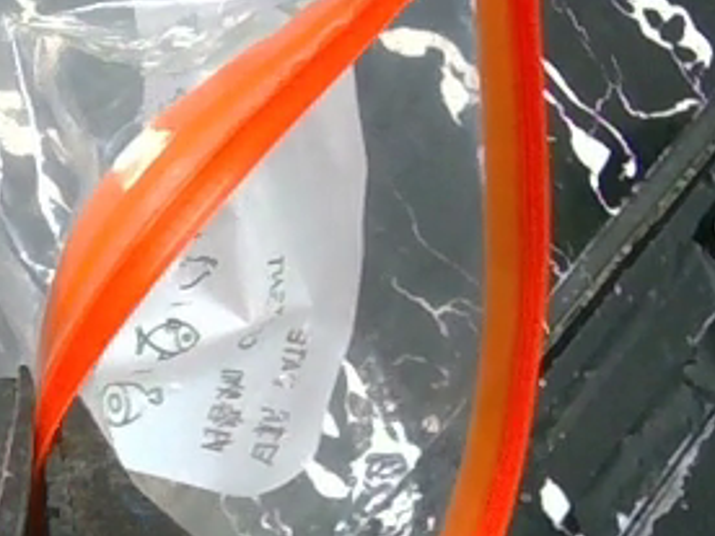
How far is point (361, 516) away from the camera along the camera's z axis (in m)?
0.39

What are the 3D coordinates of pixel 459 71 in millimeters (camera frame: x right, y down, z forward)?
(36, -75, 453)

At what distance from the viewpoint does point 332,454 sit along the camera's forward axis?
38.9cm

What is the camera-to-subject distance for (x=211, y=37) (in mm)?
396

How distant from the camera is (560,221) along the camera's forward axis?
46.2cm

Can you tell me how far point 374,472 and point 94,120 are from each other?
153 millimetres

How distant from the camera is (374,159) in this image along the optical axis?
1.392 ft

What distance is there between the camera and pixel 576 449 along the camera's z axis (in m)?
0.45

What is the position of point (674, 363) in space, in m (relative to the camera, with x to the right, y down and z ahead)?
(0.117, 0.037, 0.479)

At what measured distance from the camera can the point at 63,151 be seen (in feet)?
1.17

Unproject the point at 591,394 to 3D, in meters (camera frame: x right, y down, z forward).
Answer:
(0.083, 0.047, 0.455)

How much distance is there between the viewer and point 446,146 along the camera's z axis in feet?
1.45

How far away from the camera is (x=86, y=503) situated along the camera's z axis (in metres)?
0.10
